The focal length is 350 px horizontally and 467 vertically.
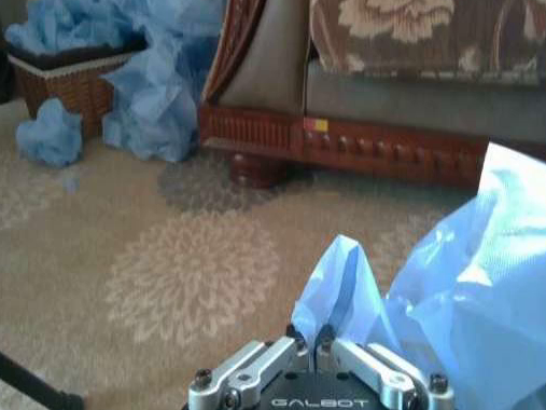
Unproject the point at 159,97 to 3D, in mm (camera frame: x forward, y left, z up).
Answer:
(980, 307, 219)

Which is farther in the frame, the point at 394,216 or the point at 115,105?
the point at 115,105

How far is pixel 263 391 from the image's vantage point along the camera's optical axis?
0.460 feet

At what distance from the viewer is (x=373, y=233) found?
75.2cm

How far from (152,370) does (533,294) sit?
1.618ft

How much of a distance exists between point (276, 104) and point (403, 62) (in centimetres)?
29.1

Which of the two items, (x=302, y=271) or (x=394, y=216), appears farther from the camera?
(x=394, y=216)

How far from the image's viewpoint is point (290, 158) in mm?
819

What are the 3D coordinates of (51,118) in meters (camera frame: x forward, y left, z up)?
(1.001, 0.611, 0.179)

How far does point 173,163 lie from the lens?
103.2 centimetres

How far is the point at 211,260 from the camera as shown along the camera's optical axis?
0.70m

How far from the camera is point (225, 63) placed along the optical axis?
804 millimetres

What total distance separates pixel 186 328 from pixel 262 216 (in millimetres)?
296

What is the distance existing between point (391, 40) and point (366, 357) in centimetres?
55.0

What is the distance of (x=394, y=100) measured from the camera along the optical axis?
0.71m

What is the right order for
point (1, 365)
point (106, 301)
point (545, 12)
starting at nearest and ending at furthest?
1. point (1, 365)
2. point (545, 12)
3. point (106, 301)

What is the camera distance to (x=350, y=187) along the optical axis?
91.0cm

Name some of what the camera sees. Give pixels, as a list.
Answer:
- garbage bag (513,311)
